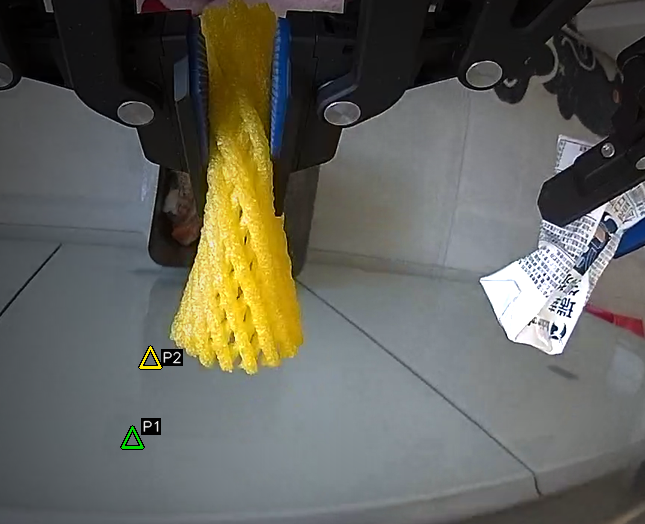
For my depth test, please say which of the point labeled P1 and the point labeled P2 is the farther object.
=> The point labeled P2
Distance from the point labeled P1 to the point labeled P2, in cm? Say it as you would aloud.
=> Twelve centimetres
